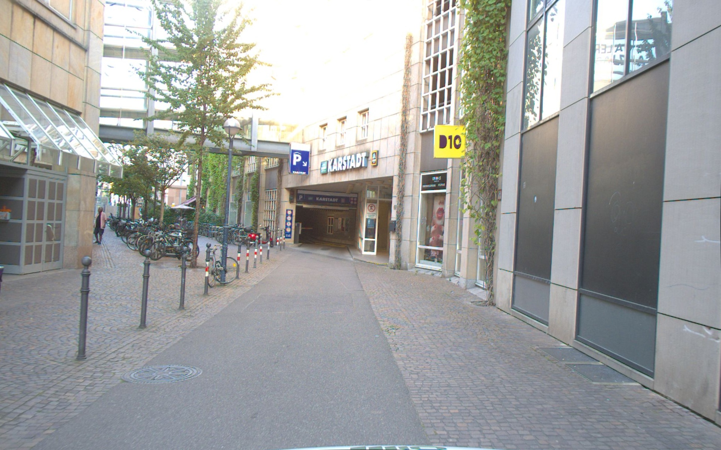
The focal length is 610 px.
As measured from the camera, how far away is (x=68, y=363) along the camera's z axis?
6.41m

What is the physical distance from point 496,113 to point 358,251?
58.9 ft

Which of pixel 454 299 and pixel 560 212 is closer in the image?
pixel 560 212

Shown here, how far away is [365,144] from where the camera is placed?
25.1m

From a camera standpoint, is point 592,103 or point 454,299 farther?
point 454,299

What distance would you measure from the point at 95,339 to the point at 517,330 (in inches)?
228

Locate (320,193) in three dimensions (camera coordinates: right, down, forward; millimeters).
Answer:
(-2676, -1554, 35626)

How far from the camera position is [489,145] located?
12.1m

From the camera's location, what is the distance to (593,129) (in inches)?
300

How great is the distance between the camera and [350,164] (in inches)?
1023

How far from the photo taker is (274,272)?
1897 centimetres

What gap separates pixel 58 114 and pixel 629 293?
13.5 m

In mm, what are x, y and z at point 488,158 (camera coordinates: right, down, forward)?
(2510, -1228, 12466)

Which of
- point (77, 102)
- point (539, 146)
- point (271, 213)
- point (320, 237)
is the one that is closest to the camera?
point (539, 146)

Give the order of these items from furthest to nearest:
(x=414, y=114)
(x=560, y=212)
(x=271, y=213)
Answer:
(x=271, y=213), (x=414, y=114), (x=560, y=212)

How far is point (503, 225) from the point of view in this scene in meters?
11.6

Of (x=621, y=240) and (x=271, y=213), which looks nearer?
(x=621, y=240)

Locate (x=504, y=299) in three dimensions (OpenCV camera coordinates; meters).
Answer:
(2.58, 1.40, 11.36)

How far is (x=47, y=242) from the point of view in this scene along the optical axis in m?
14.9

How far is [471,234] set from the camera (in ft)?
50.5

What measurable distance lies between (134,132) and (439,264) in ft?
50.0

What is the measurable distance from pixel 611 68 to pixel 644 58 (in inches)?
32.3

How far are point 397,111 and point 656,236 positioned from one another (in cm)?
1711
